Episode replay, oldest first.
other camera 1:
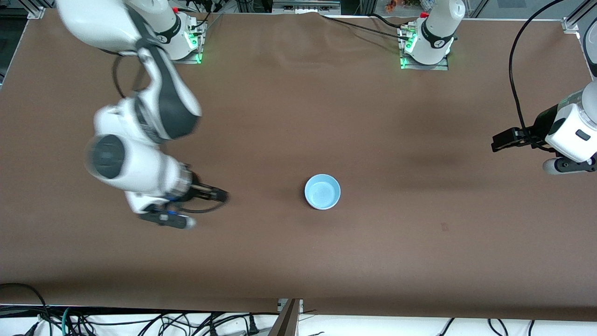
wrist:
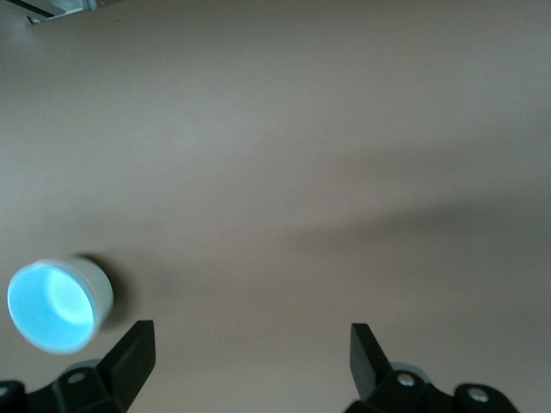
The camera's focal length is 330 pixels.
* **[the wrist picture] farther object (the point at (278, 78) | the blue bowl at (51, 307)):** the blue bowl at (51, 307)
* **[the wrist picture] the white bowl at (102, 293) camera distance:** 44.0cm
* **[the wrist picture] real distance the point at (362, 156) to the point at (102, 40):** 33.8cm
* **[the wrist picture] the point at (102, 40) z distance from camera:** 39.5cm
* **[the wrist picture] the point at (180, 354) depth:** 46.3cm
